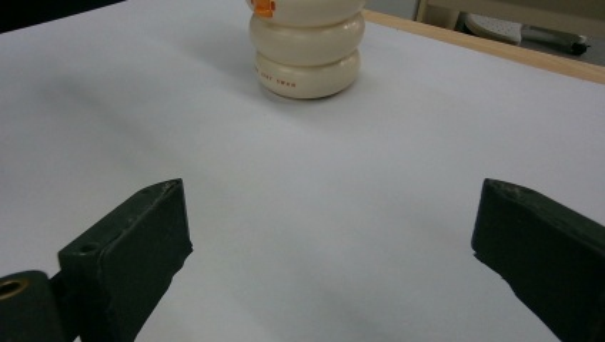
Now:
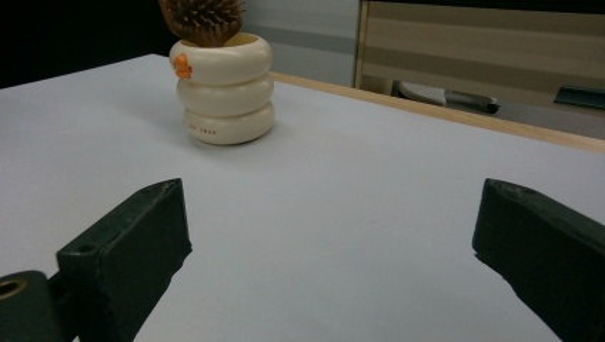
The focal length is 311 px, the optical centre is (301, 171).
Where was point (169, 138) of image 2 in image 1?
[236, 87]
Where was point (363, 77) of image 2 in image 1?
[427, 8]
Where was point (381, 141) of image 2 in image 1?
[487, 103]
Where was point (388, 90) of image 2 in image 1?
[453, 23]
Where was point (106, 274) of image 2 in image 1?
on the gripper
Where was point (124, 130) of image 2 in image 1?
[187, 74]
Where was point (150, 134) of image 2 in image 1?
[215, 81]
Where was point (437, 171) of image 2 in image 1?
[564, 148]
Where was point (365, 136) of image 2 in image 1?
[466, 94]
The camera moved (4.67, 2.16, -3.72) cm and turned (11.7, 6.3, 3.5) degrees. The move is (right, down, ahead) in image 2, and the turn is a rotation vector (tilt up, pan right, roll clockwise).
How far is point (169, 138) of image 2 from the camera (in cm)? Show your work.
Same point in image 1: (236, 87)
Lens distortion: small
Corrected for the turn = (236, 87) rotated by (-11.7, -6.3, -3.5) degrees = (199, 156)
Shift in x = 199 - 169 = 30 px
Pixels from centre = 199 - 301 = -102 px
Depth = (focal length * move right - pixels from centre * move ahead) / shift = (311 * 4.67 - (-102) * (-3.72)) / 30 = (1452.37 - 379.44) / 30 = 1072.93 / 30 = 35.8 cm
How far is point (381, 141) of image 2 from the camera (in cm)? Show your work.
Same point in image 1: (487, 103)
Lens distortion: small
Corrected for the turn = (487, 103) rotated by (-11.7, -6.3, -3.5) degrees = (437, 160)
Shift in x = 437 - 381 = 56 px
Pixels from centre = 437 - 301 = 136 px
Depth = (focal length * move right - pixels from centre * move ahead) / shift = (311 * 4.67 - 136 * (-3.72)) / 56 = (1452.37 - (-505.92)) / 56 = 1958.29 / 56 = 35.0 cm
